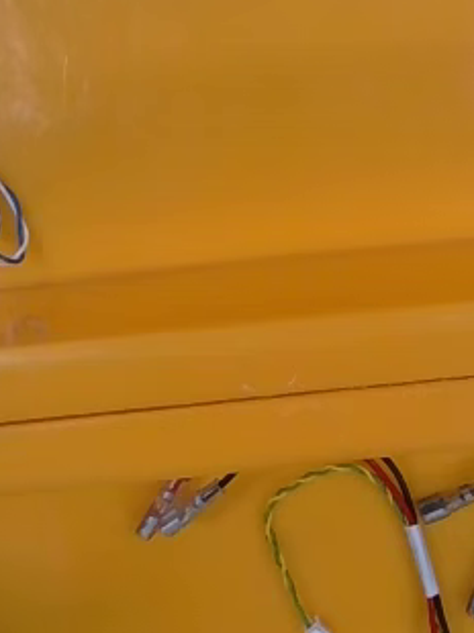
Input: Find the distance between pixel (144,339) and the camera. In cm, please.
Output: Approx. 16 centimeters.
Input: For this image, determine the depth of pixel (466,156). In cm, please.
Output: Approx. 21 centimeters.
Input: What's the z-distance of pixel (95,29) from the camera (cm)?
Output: Approx. 21 centimeters.
